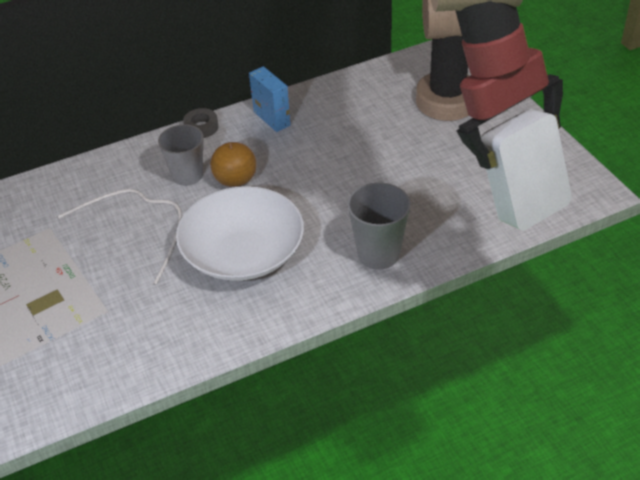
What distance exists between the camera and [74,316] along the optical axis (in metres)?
1.339

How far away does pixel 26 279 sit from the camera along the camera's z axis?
1393 mm

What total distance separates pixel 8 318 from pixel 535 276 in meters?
1.325

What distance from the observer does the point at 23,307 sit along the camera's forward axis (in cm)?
135.5

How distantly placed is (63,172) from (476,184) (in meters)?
0.674

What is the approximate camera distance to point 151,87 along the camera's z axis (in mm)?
1905

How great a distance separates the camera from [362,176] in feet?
4.987

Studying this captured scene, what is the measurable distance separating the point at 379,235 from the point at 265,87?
38.9cm

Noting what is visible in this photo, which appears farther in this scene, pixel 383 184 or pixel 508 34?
pixel 383 184

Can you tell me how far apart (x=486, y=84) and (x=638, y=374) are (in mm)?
1242

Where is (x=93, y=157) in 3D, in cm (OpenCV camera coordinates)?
(-37.9, -13.8, 158.1)

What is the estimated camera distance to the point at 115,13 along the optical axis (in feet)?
5.782

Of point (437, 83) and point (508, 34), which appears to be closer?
point (508, 34)

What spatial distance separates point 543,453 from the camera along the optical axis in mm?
1924

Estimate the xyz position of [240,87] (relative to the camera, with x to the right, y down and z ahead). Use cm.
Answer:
(-16.9, -32.4, 200.5)

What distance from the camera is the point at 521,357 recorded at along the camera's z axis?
209.4 centimetres
